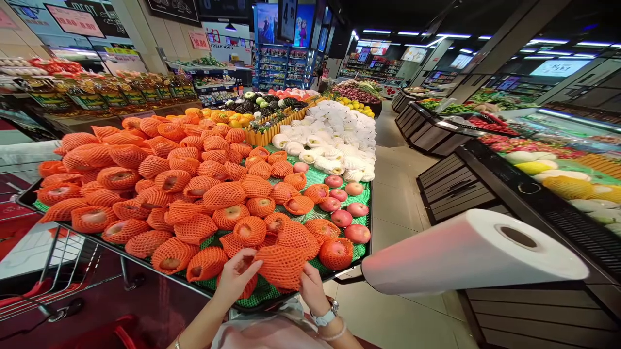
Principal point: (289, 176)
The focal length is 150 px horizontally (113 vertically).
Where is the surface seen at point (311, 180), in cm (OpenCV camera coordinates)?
(11.1, 2.6, 77.2)

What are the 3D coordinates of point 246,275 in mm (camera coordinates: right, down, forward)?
(-77, 232, 271)

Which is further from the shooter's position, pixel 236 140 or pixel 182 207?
pixel 236 140

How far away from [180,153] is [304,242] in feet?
1.944

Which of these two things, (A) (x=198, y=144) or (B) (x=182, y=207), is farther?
(A) (x=198, y=144)

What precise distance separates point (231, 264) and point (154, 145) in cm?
63.1

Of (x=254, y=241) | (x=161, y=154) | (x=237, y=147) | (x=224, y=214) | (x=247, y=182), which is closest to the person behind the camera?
(x=254, y=241)

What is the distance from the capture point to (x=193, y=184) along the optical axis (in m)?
0.460

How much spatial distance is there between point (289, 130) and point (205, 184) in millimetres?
597

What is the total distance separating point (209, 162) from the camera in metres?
0.551

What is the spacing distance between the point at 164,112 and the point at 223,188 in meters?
2.073

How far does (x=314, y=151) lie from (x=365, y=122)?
1.071 metres

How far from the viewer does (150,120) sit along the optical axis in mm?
674

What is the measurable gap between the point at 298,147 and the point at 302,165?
0.529 ft

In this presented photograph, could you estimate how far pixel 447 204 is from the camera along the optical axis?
198.0cm

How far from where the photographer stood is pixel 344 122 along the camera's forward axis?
3.689 feet

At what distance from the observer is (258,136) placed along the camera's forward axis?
0.759 meters

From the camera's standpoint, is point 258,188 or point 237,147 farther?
point 237,147

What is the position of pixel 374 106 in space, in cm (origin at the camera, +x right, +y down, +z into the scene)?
(183.8, -201.0, 331.3)

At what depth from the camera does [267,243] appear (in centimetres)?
44.4

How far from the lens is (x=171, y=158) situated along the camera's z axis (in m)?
0.537

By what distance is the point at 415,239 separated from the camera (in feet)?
0.930

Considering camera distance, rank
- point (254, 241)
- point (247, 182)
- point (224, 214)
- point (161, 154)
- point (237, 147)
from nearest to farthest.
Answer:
point (254, 241), point (224, 214), point (247, 182), point (161, 154), point (237, 147)
